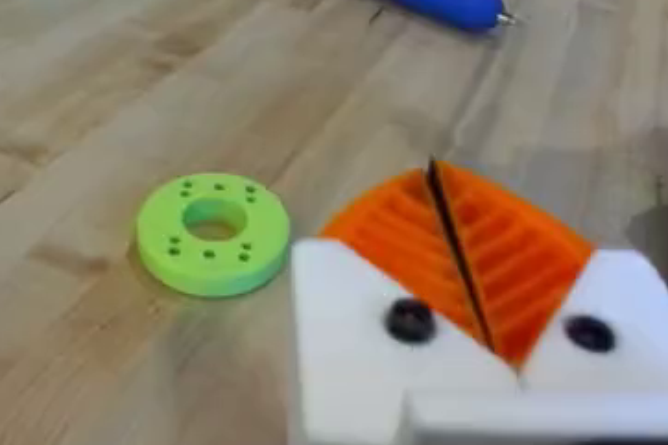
width check, the green disc at (214, 224) vs 5 cm: is it wider
[a] No
[b] Yes
[b] Yes
The green disc at (214, 224) is how far from the camera?
[a] 172.0 cm
[b] 353.2 cm
[c] 83.7 cm
[d] 40.8 cm
[d] 40.8 cm
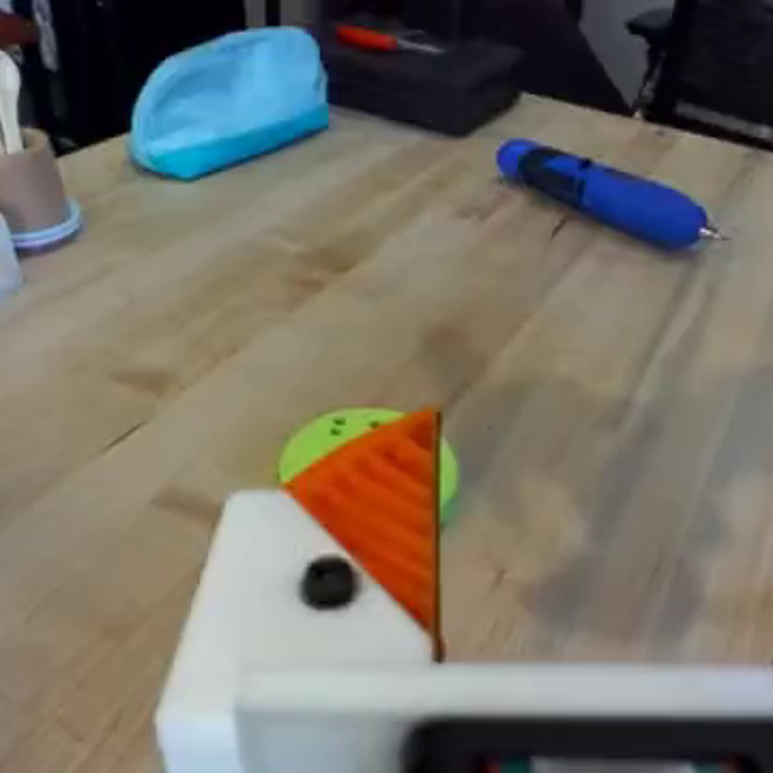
width check, the screwdriver at (638, 205) vs 3 cm: is it wider
[a] Yes
[b] No
[a] Yes
The screwdriver at (638, 205) is how far from the camera?
[a] 63.9 cm
[b] 45.5 cm
[a] 63.9 cm
